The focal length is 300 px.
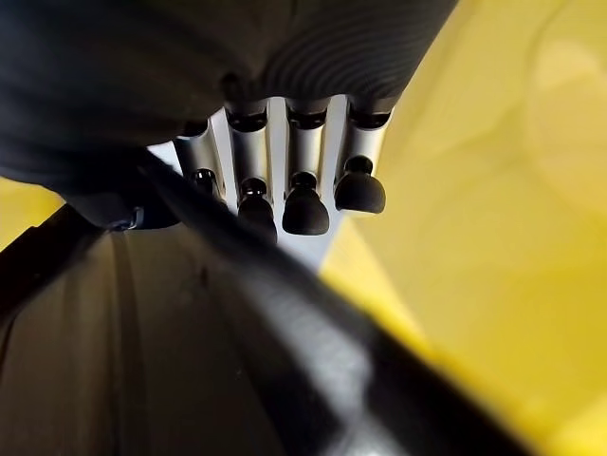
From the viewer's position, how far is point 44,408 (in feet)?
0.261

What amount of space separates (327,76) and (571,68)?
0.776 ft

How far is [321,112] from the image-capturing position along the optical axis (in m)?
0.109

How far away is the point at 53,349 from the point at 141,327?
0.094 ft

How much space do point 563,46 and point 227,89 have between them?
0.837 ft

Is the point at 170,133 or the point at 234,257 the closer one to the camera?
the point at 170,133

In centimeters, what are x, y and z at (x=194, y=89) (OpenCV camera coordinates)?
(-1.8, -2.9, 5.8)

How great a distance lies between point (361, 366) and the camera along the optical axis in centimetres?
6.9

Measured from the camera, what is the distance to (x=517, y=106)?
214 millimetres

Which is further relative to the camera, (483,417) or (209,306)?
(209,306)

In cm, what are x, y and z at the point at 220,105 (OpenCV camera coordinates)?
(-1.5, -2.9, 6.5)

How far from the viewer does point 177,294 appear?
88 millimetres

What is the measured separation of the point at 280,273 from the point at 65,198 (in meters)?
0.057

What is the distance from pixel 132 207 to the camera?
0.081 metres

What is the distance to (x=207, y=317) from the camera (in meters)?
0.083

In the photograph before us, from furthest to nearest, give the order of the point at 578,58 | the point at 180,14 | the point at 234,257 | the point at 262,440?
the point at 578,58 → the point at 234,257 → the point at 262,440 → the point at 180,14

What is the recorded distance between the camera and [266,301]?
0.082 m

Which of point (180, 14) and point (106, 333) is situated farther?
point (106, 333)

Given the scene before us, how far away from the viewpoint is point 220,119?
5.84 inches

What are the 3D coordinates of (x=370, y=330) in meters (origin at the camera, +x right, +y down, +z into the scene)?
(0.021, 0.022, 0.076)

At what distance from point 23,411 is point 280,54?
0.110 meters

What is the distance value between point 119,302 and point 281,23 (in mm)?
84

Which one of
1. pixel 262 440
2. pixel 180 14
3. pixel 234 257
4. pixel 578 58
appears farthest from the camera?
pixel 578 58
